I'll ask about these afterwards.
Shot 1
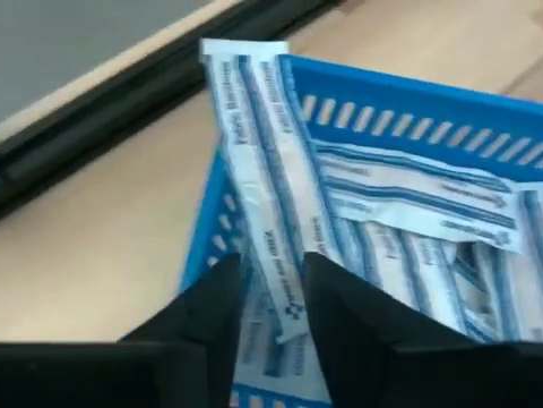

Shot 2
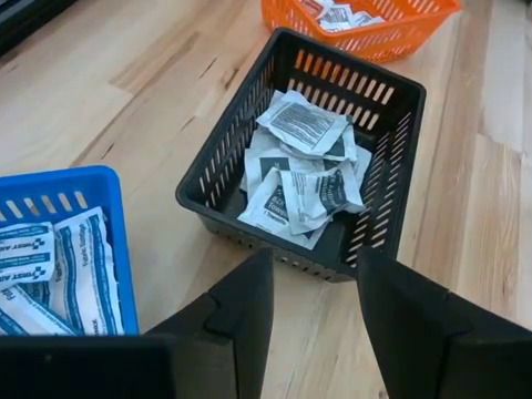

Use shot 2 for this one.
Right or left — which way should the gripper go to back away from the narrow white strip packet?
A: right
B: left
A
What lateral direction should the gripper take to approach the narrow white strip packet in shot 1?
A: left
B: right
B
